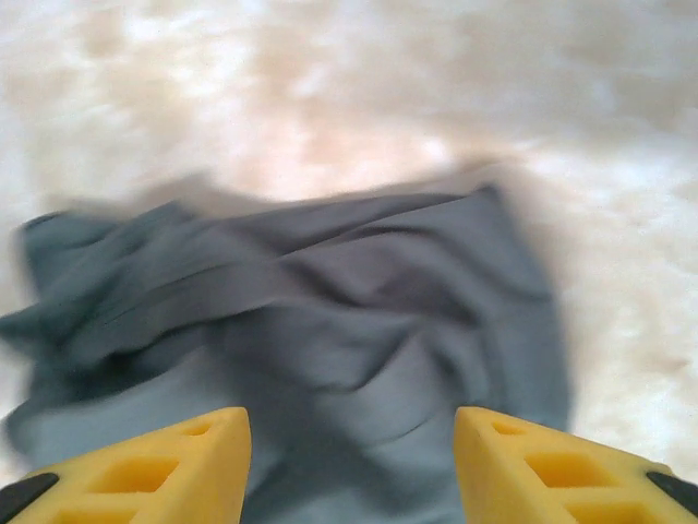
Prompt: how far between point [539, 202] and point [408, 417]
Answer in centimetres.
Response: 12.9 cm

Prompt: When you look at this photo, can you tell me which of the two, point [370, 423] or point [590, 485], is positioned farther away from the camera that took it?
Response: point [370, 423]

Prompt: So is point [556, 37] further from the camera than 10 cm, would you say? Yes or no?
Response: yes

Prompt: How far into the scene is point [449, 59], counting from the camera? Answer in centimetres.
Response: 23.4 cm

